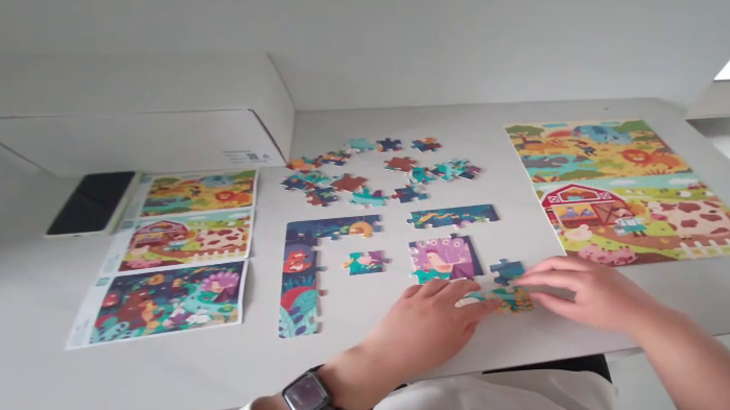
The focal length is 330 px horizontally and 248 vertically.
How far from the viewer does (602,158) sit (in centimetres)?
56.6

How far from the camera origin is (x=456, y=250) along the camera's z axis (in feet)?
1.477

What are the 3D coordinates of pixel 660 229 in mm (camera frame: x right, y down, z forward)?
(450, 37, 412)

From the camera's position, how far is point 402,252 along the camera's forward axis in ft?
1.531

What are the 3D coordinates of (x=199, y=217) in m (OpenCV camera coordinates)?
(-0.235, 0.035, 0.593)

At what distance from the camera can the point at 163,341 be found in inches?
16.89

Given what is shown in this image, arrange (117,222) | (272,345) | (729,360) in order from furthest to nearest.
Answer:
(117,222) > (272,345) > (729,360)

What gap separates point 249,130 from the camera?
642 millimetres

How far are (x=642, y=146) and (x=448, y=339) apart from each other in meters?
0.650

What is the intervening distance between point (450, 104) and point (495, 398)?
2.540ft

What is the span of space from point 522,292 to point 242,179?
51.3 cm

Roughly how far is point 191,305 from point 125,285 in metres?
0.106

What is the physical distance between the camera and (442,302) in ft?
1.012

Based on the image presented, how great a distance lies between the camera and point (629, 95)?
73.2 cm

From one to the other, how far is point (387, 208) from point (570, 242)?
29.2cm

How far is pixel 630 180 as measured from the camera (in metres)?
0.509

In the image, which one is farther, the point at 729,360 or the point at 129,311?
the point at 129,311

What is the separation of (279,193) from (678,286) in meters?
0.625

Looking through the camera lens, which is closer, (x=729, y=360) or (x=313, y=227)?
(x=729, y=360)

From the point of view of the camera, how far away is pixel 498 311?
35.9cm

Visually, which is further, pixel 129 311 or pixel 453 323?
pixel 129 311

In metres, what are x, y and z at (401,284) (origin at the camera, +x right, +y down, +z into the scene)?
(0.045, 0.137, 0.424)

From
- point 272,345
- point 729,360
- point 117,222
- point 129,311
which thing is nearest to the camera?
point 729,360
